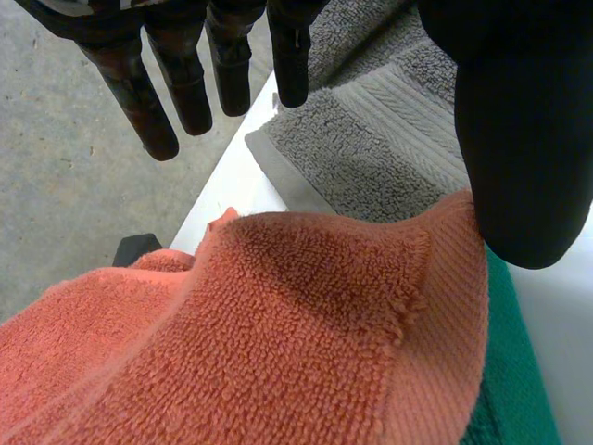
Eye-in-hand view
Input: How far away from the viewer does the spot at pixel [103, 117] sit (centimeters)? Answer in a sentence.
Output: The z-distance from the camera to the spot at pixel [103, 117] is 47.6 centimeters.
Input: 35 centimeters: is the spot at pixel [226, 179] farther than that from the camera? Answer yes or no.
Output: Yes
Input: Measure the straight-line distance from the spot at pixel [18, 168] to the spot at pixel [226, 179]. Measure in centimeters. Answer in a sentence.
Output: As the crow flies, the spot at pixel [18, 168] to the spot at pixel [226, 179] is 25.0 centimeters.
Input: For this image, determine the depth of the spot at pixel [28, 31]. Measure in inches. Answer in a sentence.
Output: The distance between the lens and the spot at pixel [28, 31] is 16.8 inches.
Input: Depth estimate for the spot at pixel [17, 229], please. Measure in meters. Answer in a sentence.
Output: The estimated depth of the spot at pixel [17, 229] from the camera is 0.444 meters.
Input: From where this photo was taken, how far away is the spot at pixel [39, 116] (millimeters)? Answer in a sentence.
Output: The z-distance from the camera to the spot at pixel [39, 116] is 442 millimeters.
